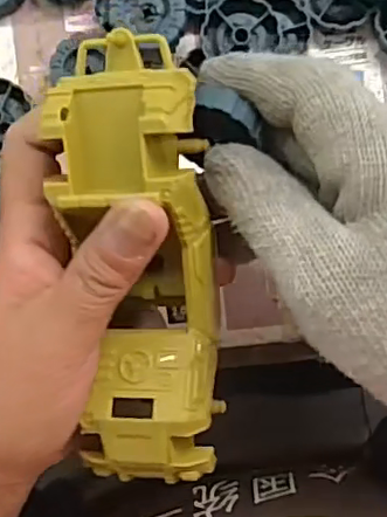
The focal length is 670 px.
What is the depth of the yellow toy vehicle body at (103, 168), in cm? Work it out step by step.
Endpoints: (117, 28), (145, 478)
Actual size ≈ 17.4 cm
Size in the image = √((145 - 117)² + (478 - 28)²) = 451 px
Distance = focal length · actual size / size in the image = 670 · 17.4 / 451 = 25.8 cm
